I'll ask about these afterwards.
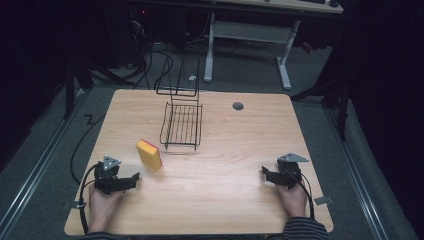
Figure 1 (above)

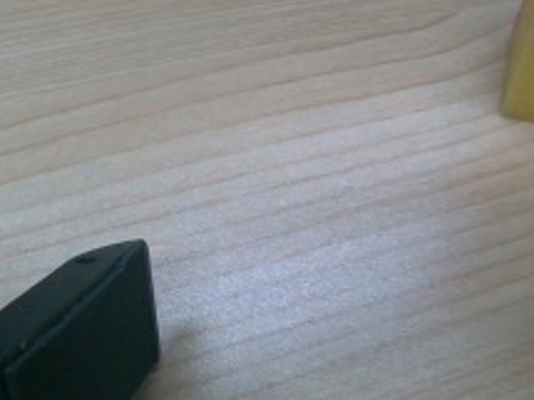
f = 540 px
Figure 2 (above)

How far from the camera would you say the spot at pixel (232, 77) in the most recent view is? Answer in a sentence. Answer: Seen from the camera, the spot at pixel (232, 77) in the most recent view lies at a depth of 5.4 inches.
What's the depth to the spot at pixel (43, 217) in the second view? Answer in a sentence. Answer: Seen from the camera, the spot at pixel (43, 217) in the second view lies at a depth of 4.8 inches.
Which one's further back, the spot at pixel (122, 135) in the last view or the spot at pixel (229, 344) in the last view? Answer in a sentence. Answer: Between the spot at pixel (122, 135) in the last view and the spot at pixel (229, 344) in the last view, the one lying at greater depth is the spot at pixel (122, 135) in the last view.
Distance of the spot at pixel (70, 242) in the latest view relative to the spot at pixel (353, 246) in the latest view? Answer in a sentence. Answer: Between the spot at pixel (353, 246) in the latest view and the spot at pixel (70, 242) in the latest view, the distance is 2.3 inches.
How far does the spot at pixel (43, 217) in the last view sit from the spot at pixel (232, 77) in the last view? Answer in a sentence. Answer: Between the spot at pixel (232, 77) in the last view and the spot at pixel (43, 217) in the last view, the distance is 2.1 inches.
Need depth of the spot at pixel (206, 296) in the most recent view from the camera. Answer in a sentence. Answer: The estimated depth of the spot at pixel (206, 296) in the most recent view from the camera is 4.3 inches.
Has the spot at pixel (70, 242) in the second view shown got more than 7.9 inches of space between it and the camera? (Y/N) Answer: N
